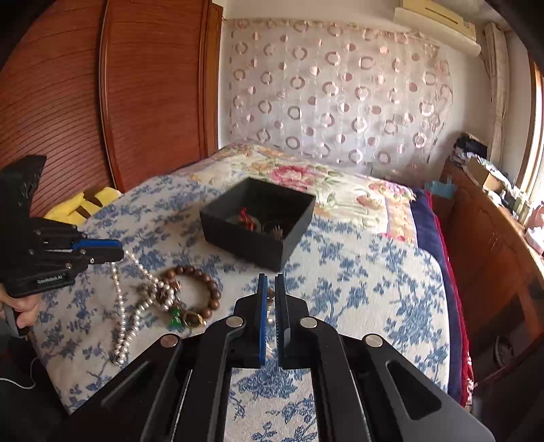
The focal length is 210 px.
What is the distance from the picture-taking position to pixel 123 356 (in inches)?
6.01

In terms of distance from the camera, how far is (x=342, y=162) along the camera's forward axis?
196.3cm

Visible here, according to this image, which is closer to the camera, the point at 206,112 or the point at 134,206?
the point at 134,206

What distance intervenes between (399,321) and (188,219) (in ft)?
1.205

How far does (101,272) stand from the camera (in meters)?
0.239

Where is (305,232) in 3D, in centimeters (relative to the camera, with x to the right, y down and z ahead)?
(5.6, 0.5, 33.8)

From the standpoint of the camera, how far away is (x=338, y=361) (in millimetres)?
57

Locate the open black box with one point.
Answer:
(258, 227)

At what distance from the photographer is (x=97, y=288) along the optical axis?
0.706ft

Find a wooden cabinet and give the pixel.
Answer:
(493, 244)

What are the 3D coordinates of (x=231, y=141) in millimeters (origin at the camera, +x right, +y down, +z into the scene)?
(-459, -1029, 2268)

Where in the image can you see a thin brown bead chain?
(270, 301)

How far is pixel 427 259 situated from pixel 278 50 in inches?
85.53

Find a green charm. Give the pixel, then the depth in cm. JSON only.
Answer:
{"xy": [175, 316], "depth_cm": 19.4}

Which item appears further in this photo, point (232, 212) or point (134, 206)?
point (134, 206)

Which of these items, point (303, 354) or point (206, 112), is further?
point (206, 112)

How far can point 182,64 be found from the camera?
85.7cm

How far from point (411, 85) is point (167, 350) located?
7.221 feet

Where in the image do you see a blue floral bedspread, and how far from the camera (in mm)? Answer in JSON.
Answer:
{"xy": [357, 272], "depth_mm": 275}

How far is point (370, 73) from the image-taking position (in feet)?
4.391

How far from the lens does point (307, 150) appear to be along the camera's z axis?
2.028 meters

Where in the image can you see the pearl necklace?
(122, 321)

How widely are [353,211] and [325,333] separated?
3.115ft
